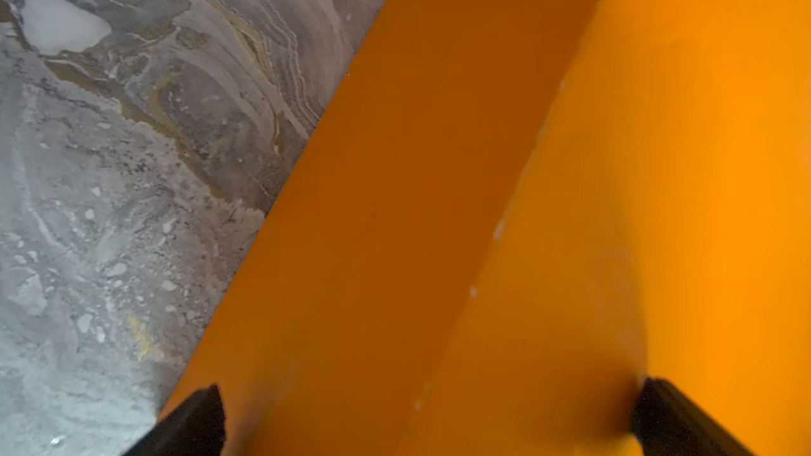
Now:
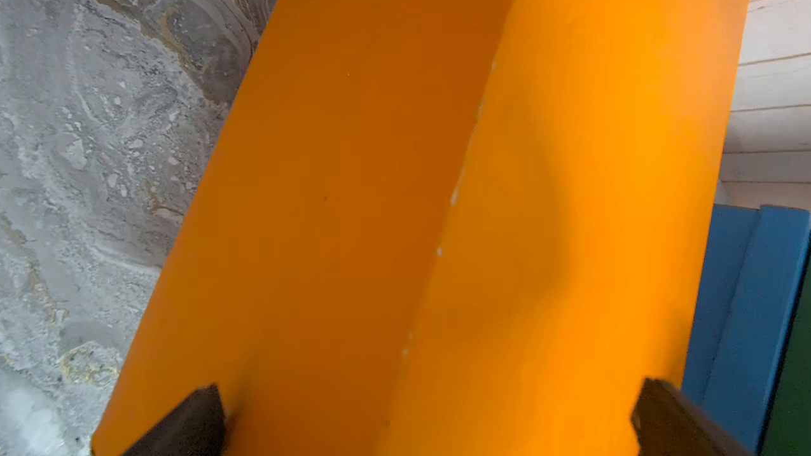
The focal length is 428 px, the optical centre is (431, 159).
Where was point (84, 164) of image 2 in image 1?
[44, 307]
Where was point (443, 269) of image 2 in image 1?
moved
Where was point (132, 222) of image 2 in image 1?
[113, 375]
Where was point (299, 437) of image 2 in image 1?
moved
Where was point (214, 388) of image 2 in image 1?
on the gripper
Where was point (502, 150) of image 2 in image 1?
moved
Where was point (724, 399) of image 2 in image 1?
out of view
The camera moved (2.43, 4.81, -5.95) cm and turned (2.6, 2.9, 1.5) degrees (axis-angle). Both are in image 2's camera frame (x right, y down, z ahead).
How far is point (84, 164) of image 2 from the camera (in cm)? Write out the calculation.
Match in image 1: (44, 307)
Lens distortion: small, but non-square pixels can throw off triangulation
Depth: about 17.9 cm
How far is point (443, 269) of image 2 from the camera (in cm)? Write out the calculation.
Match in image 1: it moved, so can't triangulate
Depth: about 7.2 cm
